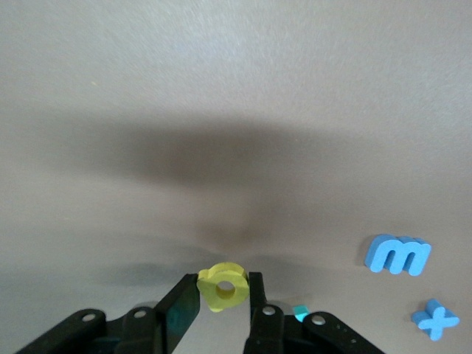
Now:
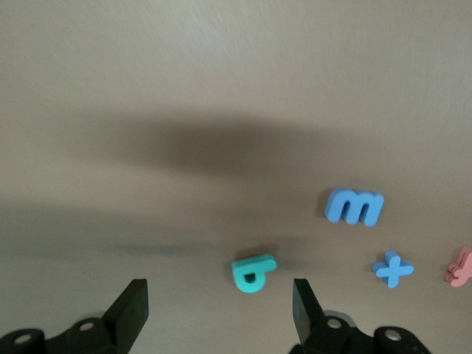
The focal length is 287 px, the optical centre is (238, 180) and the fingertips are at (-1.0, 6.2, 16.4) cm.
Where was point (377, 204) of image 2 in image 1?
[424, 253]
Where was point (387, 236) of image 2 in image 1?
[432, 285]
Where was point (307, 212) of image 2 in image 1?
[346, 259]
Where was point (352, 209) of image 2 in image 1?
[396, 258]
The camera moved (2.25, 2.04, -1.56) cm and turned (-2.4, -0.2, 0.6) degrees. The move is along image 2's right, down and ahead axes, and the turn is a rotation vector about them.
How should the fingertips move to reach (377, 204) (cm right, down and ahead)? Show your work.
Match in image 1: (424, 253)
Lens distortion: small
Without the rotation = (424, 253) rotated by (2.4, 0.2, -0.6) degrees = (424, 239)
Disparity in x = 424 - 377 = 47 px
Pixels from centre = 424 - 238 = 186 px
Depth = (focal length * move right - pixels from centre * move ahead) / disparity = (287 * 2.25 - 186 * (-1.56)) / 47 = (645.75 - (-290.16)) / 47 = 935.91 / 47 = 19.9 cm
Right of the camera: about 9.8 cm
Down from the camera: about 1.7 cm
Offset = (right, down, depth) - fingertips = (9.8, 1.7, 19.9) - (-1.0, 6.2, 16.4) = (10.8, -4.5, 3.5) cm
If I closed now, would that point be between the fingertips? no
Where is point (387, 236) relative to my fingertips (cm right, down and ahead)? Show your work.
Match in image 1: (432, 285)
Lens distortion: small
Without the rotation = (432, 285) rotated by (2.4, 0.2, -0.6) degrees = (432, 270)
Disparity in x = 432 - 387 = 45 px
Pixels from centre = 432 - 238 = 194 px
Depth = (focal length * move right - pixels from centre * move ahead) / disparity = (287 * 2.25 - 194 * (-1.56)) / 45 = (645.75 - (-302.64)) / 45 = 948.39 / 45 = 21.1 cm
Right of the camera: about 11.1 cm
Down from the camera: about 4.2 cm
Offset = (right, down, depth) - fingertips = (11.1, 4.2, 21.1) - (-1.0, 6.2, 16.4) = (12.1, -2.0, 4.7) cm
If I closed now, would that point be between the fingertips? no
